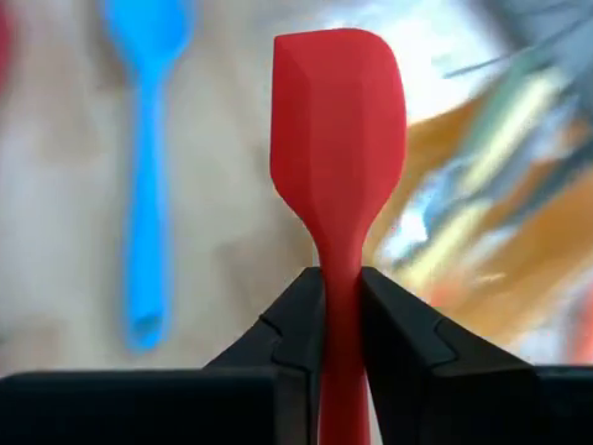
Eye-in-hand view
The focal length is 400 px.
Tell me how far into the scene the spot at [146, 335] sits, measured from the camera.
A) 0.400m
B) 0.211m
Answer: B
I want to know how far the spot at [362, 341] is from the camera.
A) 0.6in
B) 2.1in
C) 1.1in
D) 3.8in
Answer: D
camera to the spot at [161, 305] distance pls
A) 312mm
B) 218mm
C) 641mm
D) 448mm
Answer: B
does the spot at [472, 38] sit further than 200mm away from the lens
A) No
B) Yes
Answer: B
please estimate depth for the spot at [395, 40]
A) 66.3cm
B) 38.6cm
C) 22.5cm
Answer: B
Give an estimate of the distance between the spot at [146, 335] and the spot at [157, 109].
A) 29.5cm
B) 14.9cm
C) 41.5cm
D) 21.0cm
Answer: B
